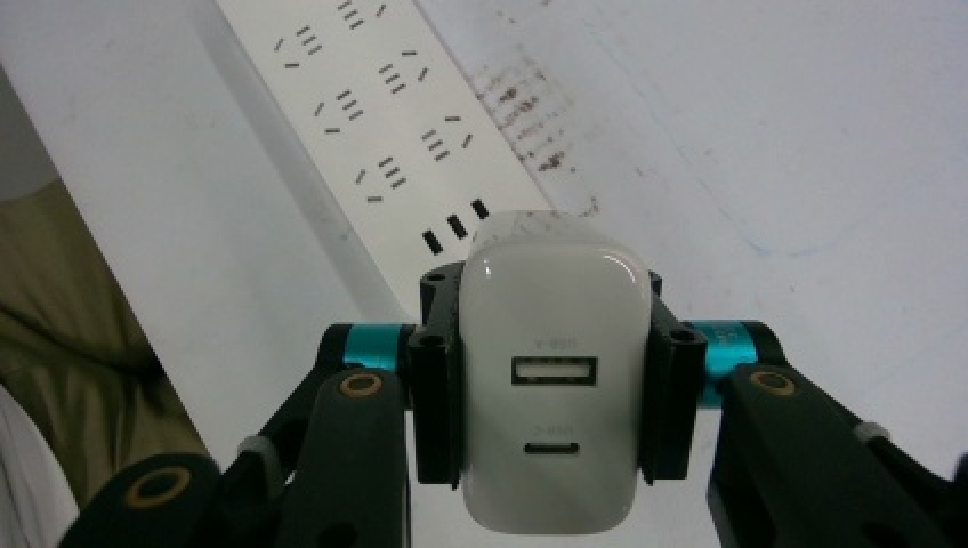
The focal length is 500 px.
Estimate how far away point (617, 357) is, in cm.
8.2
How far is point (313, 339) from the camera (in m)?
0.27
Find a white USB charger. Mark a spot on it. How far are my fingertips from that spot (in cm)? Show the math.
Where the fingertips would meet: at (522, 302), depth ≈ 11.2 cm
White USB charger: at (555, 382), depth ≈ 8.3 cm
Forward = object depth - fingertip depth = 8.3 - 11.2 = -2.9 cm
Right of the fingertips ≈ 0.3 cm
Down from the fingertips ≈ 1.2 cm
Total distance = √(forward² + right² + down²) = √((-2.9)² + 0.3² + 1.2²) = 3.2 cm
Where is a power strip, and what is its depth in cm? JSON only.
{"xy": [389, 126], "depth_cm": 24.8}
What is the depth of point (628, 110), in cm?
27.3
